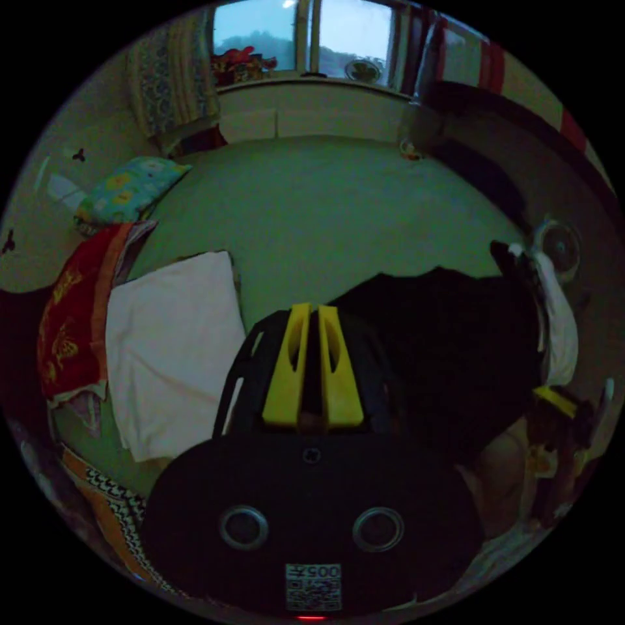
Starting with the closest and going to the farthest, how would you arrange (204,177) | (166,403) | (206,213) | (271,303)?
(166,403) → (271,303) → (206,213) → (204,177)

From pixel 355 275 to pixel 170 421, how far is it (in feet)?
2.041

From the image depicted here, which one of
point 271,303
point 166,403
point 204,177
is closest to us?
point 166,403

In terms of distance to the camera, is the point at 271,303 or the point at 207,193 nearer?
the point at 271,303

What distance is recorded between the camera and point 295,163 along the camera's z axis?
1.018 meters

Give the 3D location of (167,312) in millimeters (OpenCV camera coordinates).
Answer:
(-366, -16, 365)

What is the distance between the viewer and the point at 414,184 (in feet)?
3.049

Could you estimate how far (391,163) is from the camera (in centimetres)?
110.6

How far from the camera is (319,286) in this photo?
1.719ft

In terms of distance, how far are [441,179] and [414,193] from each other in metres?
0.694

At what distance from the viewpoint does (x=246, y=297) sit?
0.504 meters

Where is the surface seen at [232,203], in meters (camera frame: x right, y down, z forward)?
(-0.431, -0.593, 0.778)

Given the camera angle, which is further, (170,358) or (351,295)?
(351,295)

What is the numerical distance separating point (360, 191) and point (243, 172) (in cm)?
83.3

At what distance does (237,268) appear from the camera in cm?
55.2

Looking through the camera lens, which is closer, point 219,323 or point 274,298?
point 219,323

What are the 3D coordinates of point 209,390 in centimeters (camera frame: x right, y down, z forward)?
(-21.7, 14.6, 32.0)

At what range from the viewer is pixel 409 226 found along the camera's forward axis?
2.209 feet

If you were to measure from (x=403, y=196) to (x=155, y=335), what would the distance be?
4.051ft

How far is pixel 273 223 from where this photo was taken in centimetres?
65.6

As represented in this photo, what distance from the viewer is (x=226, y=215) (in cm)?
73.7

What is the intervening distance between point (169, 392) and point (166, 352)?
90 mm

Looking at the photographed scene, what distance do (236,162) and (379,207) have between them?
1.270m
